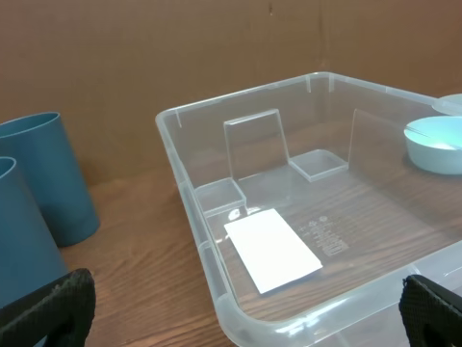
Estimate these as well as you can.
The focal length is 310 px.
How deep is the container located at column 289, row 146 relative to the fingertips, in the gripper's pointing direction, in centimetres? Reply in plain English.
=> The axial distance from the jaws to the container located at column 289, row 146 is 40.9 centimetres.
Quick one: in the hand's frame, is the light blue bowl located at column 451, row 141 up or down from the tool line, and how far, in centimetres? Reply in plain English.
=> The up/down offset of the light blue bowl located at column 451, row 141 from the tool axis, in the end effector's frame, is 3.9 centimetres down.
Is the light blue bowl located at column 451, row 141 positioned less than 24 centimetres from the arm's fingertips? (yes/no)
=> No
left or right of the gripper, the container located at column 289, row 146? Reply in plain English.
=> Relative to the end effector, the container located at column 289, row 146 falls on the right.
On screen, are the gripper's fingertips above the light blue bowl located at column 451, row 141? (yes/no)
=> No.
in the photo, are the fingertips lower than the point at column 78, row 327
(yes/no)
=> No.
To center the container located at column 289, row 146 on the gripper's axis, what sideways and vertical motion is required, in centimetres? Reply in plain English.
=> To center the container located at column 289, row 146 on the tool axis, the gripper moves 6.3 centimetres right and 11.2 centimetres down.
